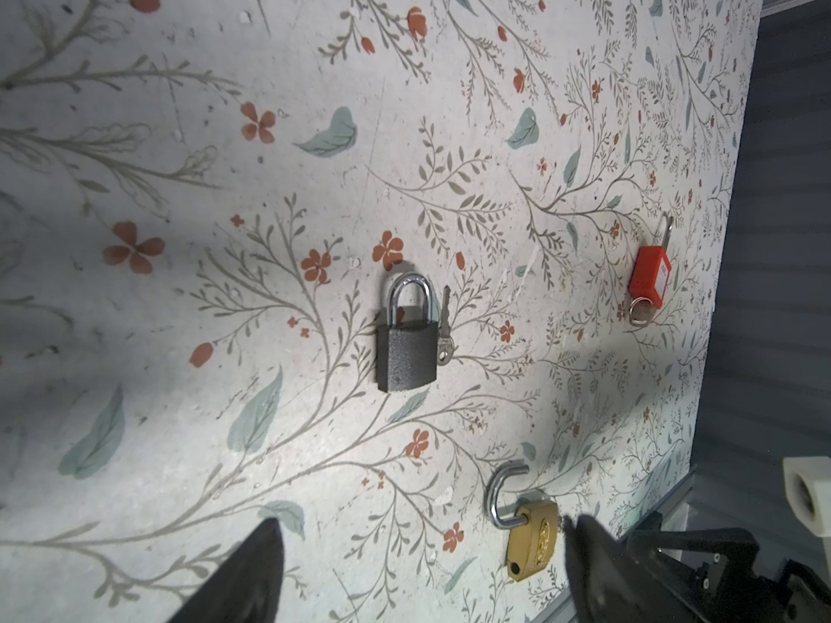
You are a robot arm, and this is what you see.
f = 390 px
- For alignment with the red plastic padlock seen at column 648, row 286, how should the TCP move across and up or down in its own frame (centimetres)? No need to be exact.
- The sideways and vertical offset from the gripper's axis to the red plastic padlock seen at column 648, row 286 is 21 cm to the right and 5 cm down.
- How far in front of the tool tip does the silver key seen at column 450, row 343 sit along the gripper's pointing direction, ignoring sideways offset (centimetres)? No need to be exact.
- I'd say 12 cm.
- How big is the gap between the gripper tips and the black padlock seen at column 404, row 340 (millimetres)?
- 89 mm in a straight line.
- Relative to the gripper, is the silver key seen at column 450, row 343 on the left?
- no
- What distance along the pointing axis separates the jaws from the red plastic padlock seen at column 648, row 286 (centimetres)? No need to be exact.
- The red plastic padlock seen at column 648, row 286 is 27 cm ahead.
